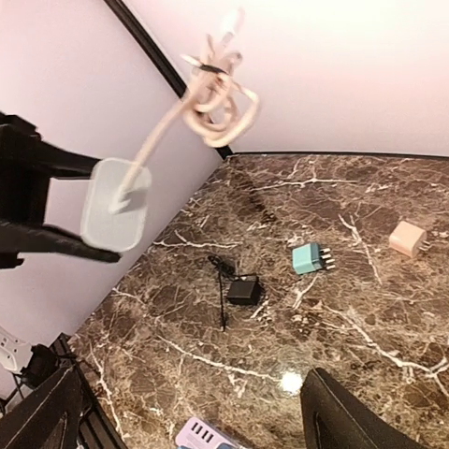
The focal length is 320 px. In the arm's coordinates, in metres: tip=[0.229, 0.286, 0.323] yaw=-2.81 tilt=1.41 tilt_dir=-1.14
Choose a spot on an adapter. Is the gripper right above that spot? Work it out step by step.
Adapter: pixel (311, 257)
Going straight down, the gripper lands: below the image
Error right in the image ≈ 0.031 m
Error up in the image ≈ 0.306 m
Image right, in the arm's axes = (cos(yaw), sin(yaw)) = (cos(-2.81), sin(-2.81)) = (-0.946, -0.326)
Image up, in the arm's axes = (-sin(yaw), cos(yaw)) = (0.326, -0.946)
Move = error right * image right + error up * image up = 0.031 * (-0.946, -0.326) + 0.306 * (0.326, -0.946) = (0.070, -0.300) m
Target = tip + move = (0.229, 0.286) + (0.070, -0.300) = (0.299, -0.014) m
Length of the move = sqrt(0.070^2 + (-0.300)^2) = 0.308 m
Lined up (within 0.02 m)? 0.308 >= 0.02, so no
